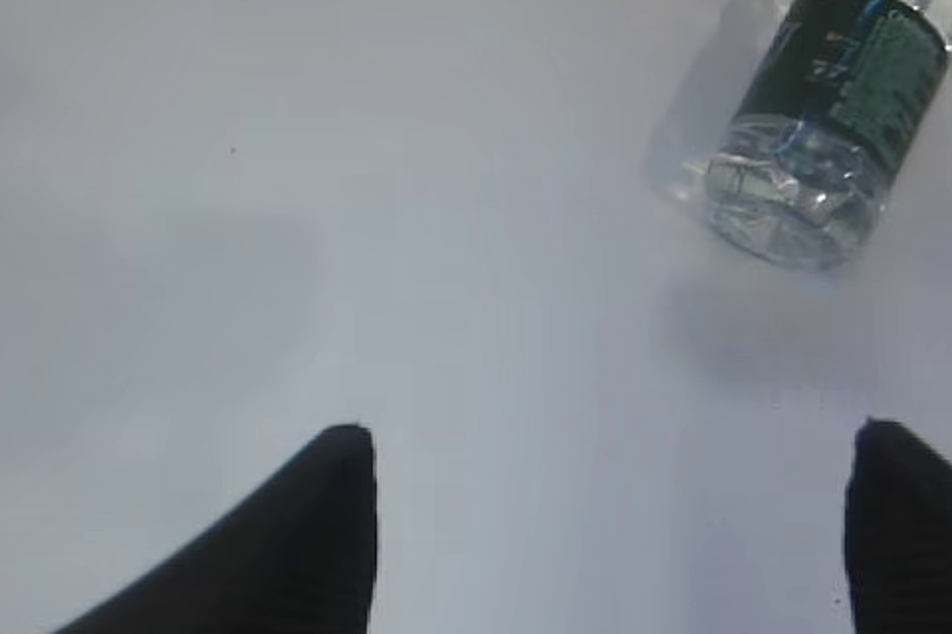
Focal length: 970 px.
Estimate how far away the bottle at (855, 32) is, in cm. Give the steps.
Actual size ~ 5.6 cm
Endpoints: (795, 2), (941, 77)
Size in pixels = sqrt((941 - 795)**2 + (77 - 2)**2) = 164 px
Distance from the camera = focal length * actual size / size in pixels = 970 * 5.6 / 164 = 33.1 cm
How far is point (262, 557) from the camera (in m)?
0.086
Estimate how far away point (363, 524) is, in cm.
11.2
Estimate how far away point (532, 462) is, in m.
0.335
